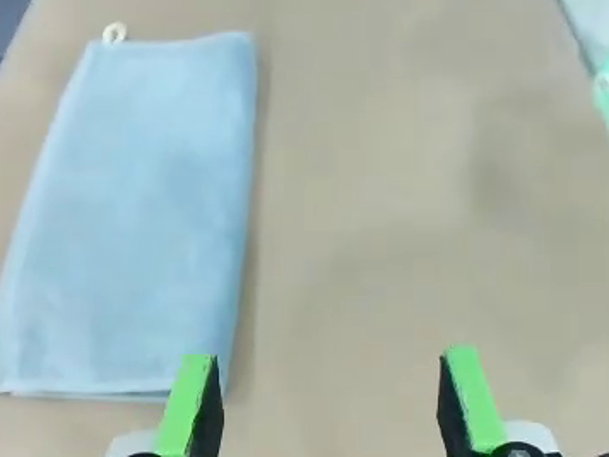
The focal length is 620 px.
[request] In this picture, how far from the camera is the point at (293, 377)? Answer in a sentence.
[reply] The photo places the point at (293, 377) at a depth of 40.4 cm.
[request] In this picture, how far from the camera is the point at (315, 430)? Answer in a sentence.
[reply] The photo places the point at (315, 430) at a depth of 38.4 cm.
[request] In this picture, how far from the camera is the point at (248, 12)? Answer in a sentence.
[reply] The photo places the point at (248, 12) at a depth of 61.4 cm.
